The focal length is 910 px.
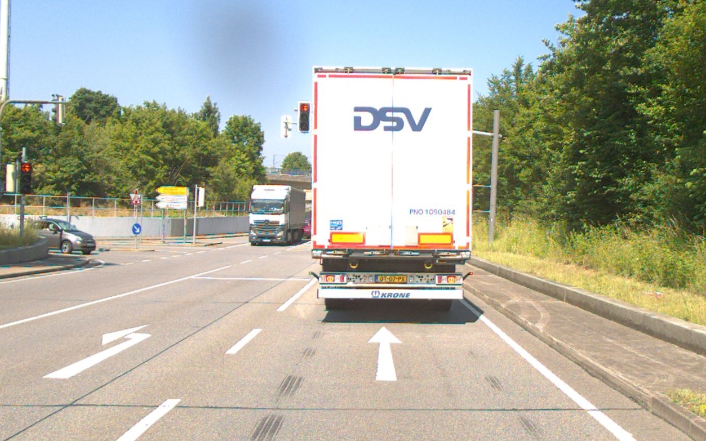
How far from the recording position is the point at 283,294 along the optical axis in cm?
2143

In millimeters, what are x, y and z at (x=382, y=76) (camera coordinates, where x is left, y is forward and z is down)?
(-477, 14419, -2165)

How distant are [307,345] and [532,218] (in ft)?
98.7

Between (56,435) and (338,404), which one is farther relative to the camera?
(338,404)

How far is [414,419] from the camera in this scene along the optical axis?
7.40m

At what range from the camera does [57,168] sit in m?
68.4

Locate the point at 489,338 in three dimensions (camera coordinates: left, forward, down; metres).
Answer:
(-1.99, 13.11, 1.63)

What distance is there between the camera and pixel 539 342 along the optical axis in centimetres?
1270

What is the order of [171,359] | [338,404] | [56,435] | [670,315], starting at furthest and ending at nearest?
[670,315] > [171,359] > [338,404] > [56,435]

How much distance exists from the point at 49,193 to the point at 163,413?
62.7m

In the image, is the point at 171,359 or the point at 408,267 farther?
the point at 408,267

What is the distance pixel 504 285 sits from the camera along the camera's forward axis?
77.9 feet

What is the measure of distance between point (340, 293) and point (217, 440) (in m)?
10.1

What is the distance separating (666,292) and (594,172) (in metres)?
10.2

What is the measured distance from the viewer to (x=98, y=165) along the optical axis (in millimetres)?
72688

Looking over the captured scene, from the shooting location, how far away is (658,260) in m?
18.4

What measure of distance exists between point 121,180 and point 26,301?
180ft

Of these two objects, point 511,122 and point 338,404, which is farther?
point 511,122

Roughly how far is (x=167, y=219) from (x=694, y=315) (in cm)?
6357

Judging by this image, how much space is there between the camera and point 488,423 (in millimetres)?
7269

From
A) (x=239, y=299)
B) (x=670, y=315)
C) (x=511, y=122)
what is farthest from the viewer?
(x=511, y=122)

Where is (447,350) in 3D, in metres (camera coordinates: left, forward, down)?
(-1.25, 11.99, 1.63)

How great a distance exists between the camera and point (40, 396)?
332 inches
